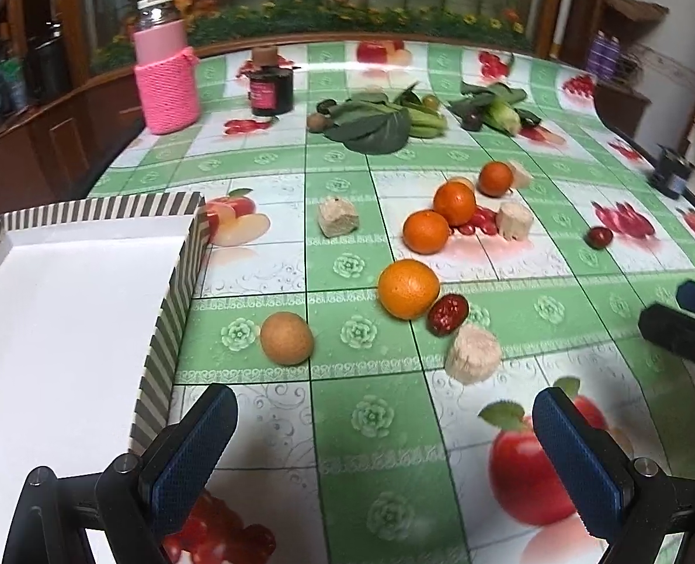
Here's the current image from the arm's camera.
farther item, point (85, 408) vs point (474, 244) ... Point (474, 244).
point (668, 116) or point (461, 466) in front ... Point (461, 466).
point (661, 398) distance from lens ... 6.1 inches.
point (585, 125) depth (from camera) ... 19.4 inches.
